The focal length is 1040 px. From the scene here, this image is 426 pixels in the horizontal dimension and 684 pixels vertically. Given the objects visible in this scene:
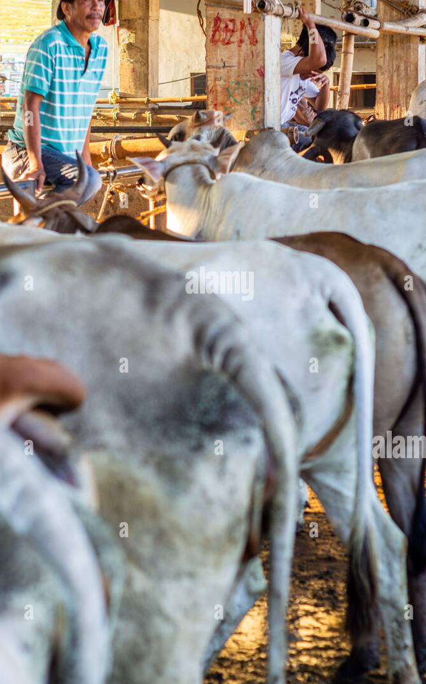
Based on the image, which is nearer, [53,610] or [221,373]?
[53,610]

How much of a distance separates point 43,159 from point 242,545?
12.4ft

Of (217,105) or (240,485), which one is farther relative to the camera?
(217,105)

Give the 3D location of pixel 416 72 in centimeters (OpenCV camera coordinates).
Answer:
(211, -279, 1067)

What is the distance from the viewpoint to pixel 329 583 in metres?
4.30

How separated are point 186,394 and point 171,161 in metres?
3.70

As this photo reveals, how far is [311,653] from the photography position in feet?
12.3

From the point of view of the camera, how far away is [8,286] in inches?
96.5

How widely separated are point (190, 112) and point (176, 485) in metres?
11.1

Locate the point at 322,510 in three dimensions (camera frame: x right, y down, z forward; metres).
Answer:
(0.55, 0.85, 5.22)

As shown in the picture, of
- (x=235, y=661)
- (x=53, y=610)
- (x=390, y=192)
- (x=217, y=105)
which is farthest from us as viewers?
(x=217, y=105)

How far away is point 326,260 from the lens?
121 inches

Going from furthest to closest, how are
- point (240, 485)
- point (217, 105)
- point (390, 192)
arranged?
1. point (217, 105)
2. point (390, 192)
3. point (240, 485)

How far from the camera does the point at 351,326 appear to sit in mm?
2964

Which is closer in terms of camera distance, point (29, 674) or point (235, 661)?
point (29, 674)

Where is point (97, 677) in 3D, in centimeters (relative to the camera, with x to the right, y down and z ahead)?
(-18, 53, 167)

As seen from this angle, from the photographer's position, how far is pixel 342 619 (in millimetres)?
3995

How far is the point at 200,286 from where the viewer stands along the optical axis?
2704 millimetres

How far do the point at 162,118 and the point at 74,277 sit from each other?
1125cm

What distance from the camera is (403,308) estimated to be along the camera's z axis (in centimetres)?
351

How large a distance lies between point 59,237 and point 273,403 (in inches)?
48.4

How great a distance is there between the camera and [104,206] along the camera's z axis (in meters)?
6.17

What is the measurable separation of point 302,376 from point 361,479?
0.41m
